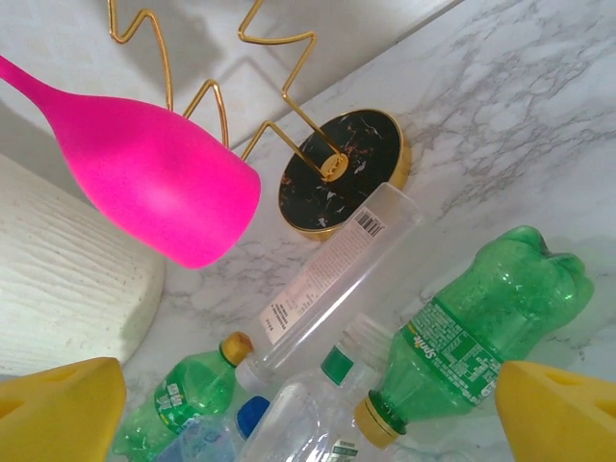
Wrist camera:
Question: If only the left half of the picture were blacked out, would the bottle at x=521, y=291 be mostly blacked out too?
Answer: No.

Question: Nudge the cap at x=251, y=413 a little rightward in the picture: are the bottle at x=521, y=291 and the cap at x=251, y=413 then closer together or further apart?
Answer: Closer together.

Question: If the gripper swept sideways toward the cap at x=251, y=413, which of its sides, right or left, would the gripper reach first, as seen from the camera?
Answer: Right.

